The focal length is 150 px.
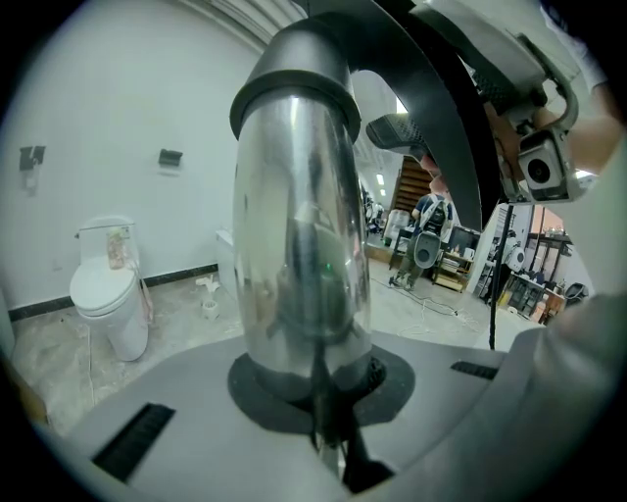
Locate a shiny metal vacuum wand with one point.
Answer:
(300,235)

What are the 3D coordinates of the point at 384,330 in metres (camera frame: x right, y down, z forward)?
(0.587, 0.705, 1.096)

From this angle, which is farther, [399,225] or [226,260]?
[399,225]

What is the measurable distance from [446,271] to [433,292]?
40.34 inches

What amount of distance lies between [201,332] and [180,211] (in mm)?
966

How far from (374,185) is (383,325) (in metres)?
4.443

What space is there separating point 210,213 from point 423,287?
3.198 metres

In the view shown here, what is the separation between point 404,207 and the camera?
13.399ft

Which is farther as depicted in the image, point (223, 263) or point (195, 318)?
point (223, 263)

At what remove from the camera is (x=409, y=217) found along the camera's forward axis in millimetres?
3751

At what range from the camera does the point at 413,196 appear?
12.259 feet

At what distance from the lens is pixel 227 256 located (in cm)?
104.5

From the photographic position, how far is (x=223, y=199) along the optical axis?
1275mm

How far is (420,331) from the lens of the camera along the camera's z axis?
1113mm

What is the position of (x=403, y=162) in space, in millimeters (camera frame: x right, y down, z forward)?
(2260, -2217, 3174)

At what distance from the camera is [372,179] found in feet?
14.424

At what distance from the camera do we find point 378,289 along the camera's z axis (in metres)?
1.855

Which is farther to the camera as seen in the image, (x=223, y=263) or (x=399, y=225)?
(x=399, y=225)
